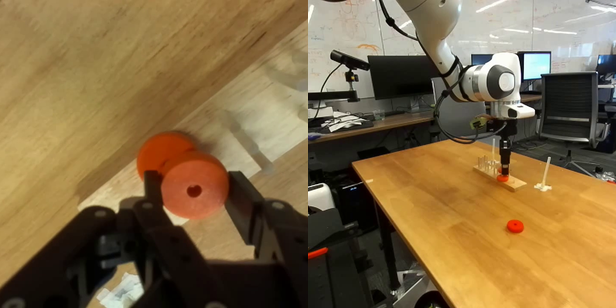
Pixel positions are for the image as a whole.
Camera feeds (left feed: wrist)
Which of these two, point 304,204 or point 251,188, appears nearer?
point 251,188

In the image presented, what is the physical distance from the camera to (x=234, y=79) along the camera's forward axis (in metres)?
0.17

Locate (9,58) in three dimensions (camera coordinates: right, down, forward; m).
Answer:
(-0.084, -0.056, 0.179)

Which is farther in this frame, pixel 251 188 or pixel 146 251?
pixel 251 188

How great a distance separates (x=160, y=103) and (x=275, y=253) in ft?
0.37

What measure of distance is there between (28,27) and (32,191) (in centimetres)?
10.4

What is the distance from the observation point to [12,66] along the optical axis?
0.593 feet

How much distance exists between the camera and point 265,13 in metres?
0.17

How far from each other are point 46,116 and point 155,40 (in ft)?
0.26

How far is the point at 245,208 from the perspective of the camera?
14.3 centimetres

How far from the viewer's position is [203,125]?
17.9 centimetres

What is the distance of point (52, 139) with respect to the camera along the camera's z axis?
7.70 inches

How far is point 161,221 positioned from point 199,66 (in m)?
0.10

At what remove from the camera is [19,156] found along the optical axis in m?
0.20

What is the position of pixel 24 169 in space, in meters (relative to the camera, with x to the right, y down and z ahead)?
(-0.085, 0.010, 0.203)

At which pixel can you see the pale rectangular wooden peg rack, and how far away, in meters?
(274, 117), 0.178 meters

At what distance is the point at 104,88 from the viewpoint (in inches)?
7.28

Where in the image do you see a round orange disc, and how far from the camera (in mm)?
(194, 205), 161 mm

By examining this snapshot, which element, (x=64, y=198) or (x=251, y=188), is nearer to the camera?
(x=251, y=188)
